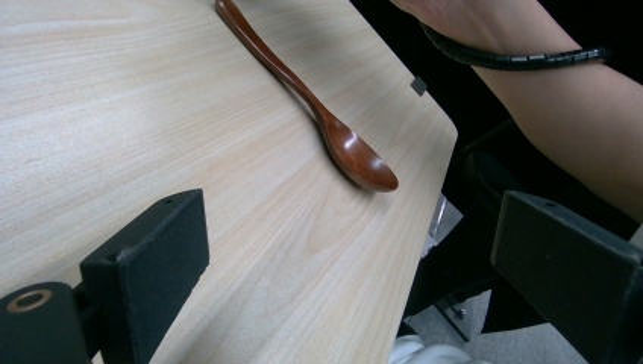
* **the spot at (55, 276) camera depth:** 10.3 cm
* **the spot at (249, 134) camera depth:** 19.0 cm
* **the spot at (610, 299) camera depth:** 6.3 cm
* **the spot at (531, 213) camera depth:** 8.2 cm
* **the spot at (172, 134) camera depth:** 15.7 cm
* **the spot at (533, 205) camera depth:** 8.2 cm
